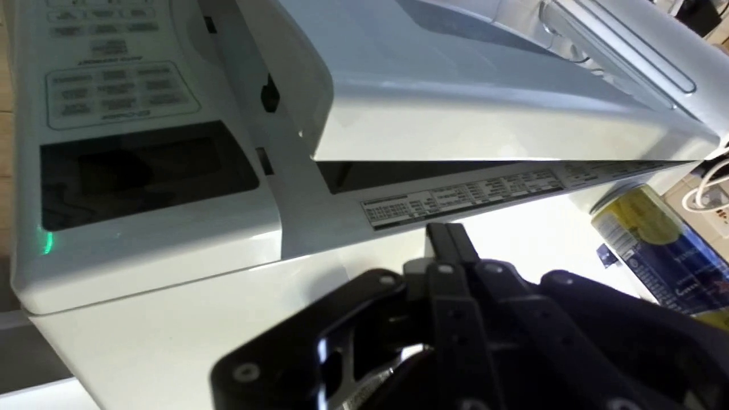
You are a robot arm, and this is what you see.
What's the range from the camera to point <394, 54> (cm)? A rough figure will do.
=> roughly 18 cm
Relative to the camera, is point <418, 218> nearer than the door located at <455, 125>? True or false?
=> false
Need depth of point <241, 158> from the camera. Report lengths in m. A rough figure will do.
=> roughly 0.20 m
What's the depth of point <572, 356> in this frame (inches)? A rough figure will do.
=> roughly 3 in
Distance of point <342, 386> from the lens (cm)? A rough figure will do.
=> roughly 11 cm
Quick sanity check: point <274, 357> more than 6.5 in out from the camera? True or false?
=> false
